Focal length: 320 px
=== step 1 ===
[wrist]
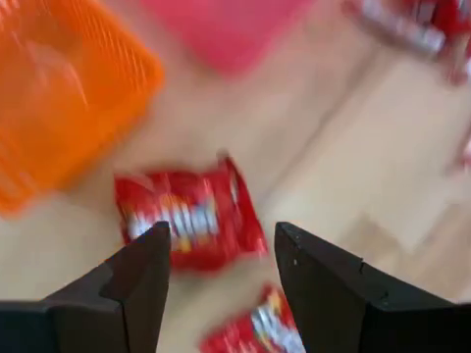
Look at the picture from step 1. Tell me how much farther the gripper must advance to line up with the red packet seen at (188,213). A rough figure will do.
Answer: Close to 8 cm.
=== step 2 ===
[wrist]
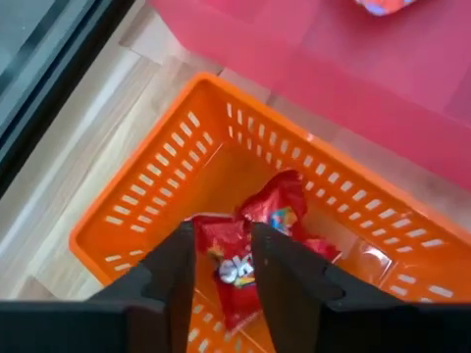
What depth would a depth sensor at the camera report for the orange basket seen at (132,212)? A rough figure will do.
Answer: About 18 cm.
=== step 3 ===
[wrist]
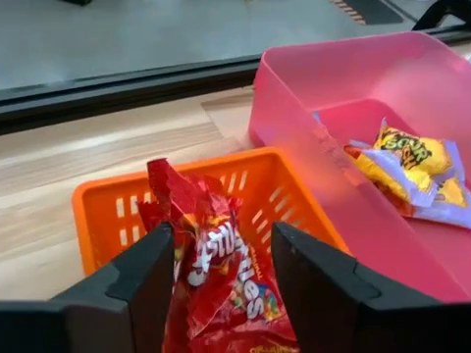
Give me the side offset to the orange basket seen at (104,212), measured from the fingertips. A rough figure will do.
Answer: Close to 5 cm left.
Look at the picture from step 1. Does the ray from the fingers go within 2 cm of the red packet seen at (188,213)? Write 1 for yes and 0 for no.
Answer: 0
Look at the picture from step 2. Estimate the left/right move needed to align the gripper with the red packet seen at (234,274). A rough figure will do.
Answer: For the red packet seen at (234,274): 1 cm right.
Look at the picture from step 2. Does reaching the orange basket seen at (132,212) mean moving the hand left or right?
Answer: left
